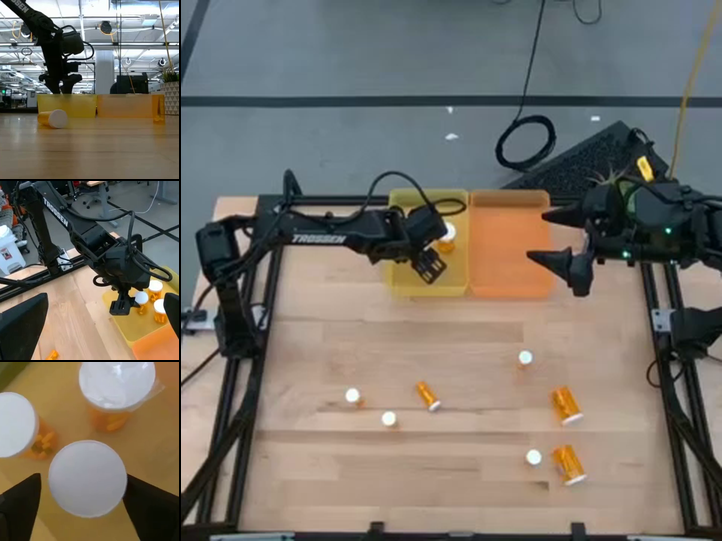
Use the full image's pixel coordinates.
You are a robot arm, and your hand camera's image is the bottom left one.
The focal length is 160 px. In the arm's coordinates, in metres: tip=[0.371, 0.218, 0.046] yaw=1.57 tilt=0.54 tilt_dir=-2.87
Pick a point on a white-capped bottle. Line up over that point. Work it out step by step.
White-capped bottle: at (87, 477)
Where the gripper would land: (81, 480)
Offset right in the image ~ 0.005 m
Offset up in the image ~ 0.002 m
Image right, in the arm's axes = (cos(yaw), sin(yaw)) = (cos(1.57), sin(1.57)) = (0.001, 1.000)
Image up, in the arm's axes = (-sin(yaw), cos(yaw)) = (-1.000, 0.001)
Move = offset right * image right + offset up * image up = 0.005 * (0.001, 1.000) + 0.002 * (-1.000, 0.001) = (-0.002, 0.005) m
Goal = tip + move = (0.371, 0.218) + (-0.002, 0.005) = (0.369, 0.223) m
Length of the move = sqrt((-0.002)**2 + 0.005**2) = 0.005 m
Already lined up (within 0.02 m)? 0.005 < 0.02, so yes
